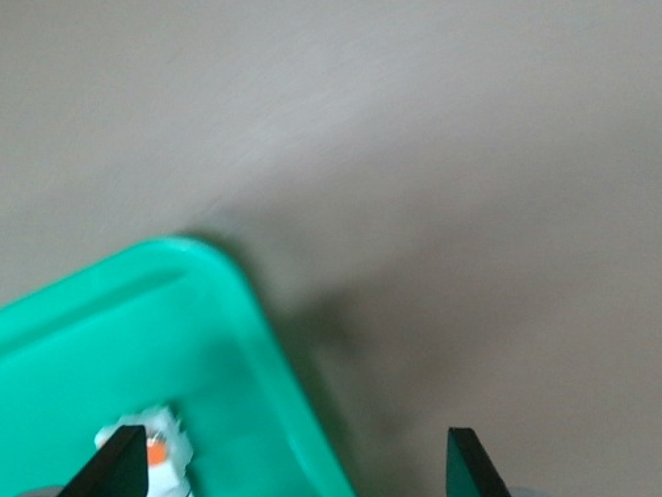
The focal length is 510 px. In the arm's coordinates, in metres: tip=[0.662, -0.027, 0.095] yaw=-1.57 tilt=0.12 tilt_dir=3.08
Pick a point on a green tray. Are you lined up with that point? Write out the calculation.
Green tray: at (25, 385)
Going straight down, the gripper lands at: (312, 326)
Offset right in the image ≈ -0.153 m
Offset up in the image ≈ -0.030 m
Image right, in the arm's axes = (cos(yaw), sin(yaw)) = (cos(-1.57), sin(-1.57)) = (0.001, -1.000)
Image up, in the arm's axes = (-sin(yaw), cos(yaw)) = (1.000, 0.001)
Move = offset right × image right + offset up × image up = -0.153 × (0.001, -1.000) + (-0.030) × (1.000, 0.001) = (-0.030, 0.153) m
Target = tip + move = (0.662, -0.027) + (-0.030, 0.153) = (0.632, 0.126) m
Length of the move = √((-0.030)² + 0.153²) = 0.156 m
Lined up (within 0.02 m)? 0.156 ≥ 0.02, so no
